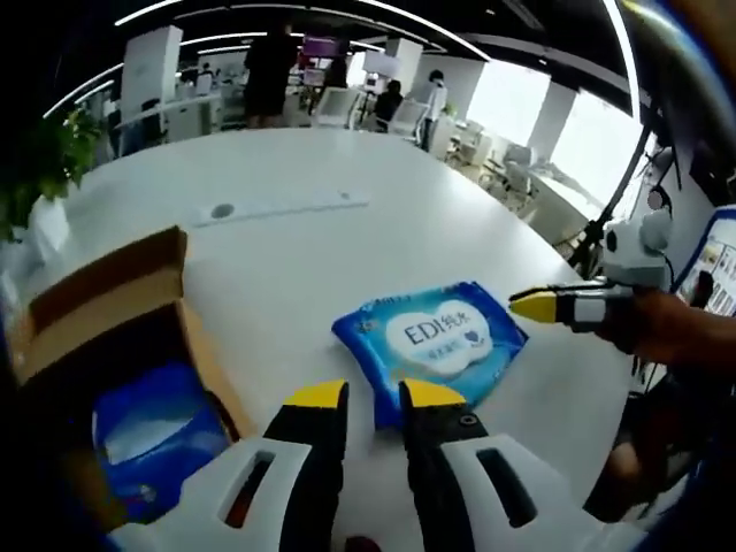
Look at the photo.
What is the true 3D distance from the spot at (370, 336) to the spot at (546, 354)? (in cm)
~25 centimetres
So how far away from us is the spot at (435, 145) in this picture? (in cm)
~362 centimetres
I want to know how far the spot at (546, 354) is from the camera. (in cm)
~26 centimetres
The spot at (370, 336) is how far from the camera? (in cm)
~19 centimetres
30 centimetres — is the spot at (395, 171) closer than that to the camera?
nope
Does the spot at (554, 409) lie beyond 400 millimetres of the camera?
nope
